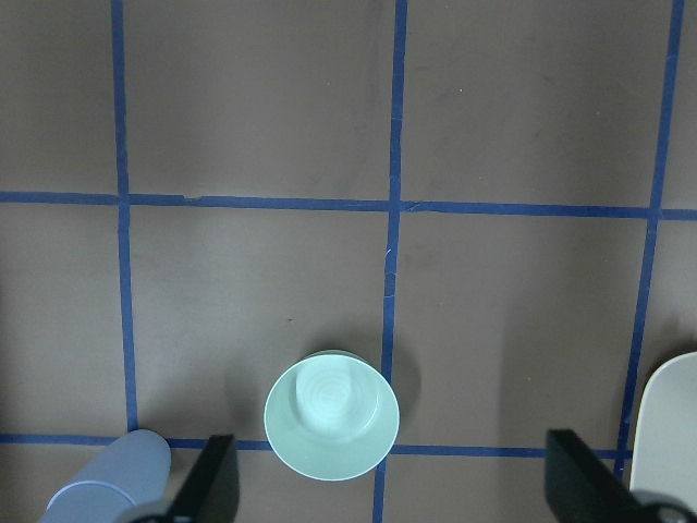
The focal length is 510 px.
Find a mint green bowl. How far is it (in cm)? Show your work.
Location: (332, 409)
Edges: (289, 367), (372, 467)
Apparent size = √((372 - 289)² + (467 - 367)²) = 130 px
Real size ≈ 11.6 cm
Depth = focal length × real size / apparent size = 510 × 11.6 / 130 = 45.5 cm
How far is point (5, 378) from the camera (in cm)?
48.5
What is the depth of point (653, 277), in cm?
46.9
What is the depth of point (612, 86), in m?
0.44
